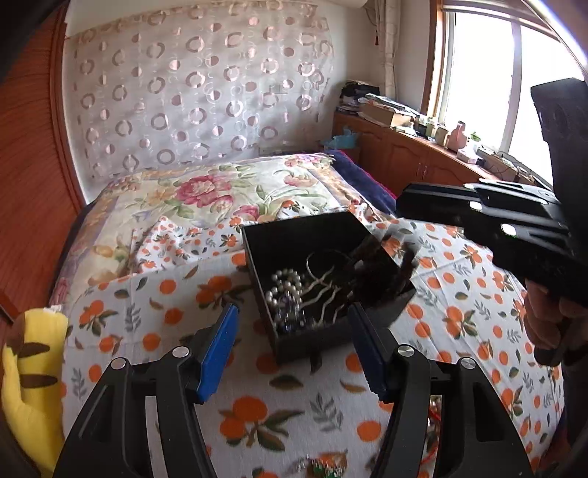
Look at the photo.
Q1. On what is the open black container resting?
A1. The open black container is resting on a white cloth printed with orange shapes and grey leaves.

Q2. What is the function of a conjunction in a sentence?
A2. A conjunction joins words, phrases, or clauses together.

Q3. Estimate the depth separation of the black box near (304, 228) relative to the orange-print cloth near (294, 404). Give it in m.
A3. 0.097 metres.

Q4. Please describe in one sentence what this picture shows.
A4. A black box holding beads and other small items rests on a cloth with an orange print in a bedroom, with dark gripper jaws in the foreground and a hand holding a black device at the right.

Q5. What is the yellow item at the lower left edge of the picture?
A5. A yellow, soft-looking item with dark markings

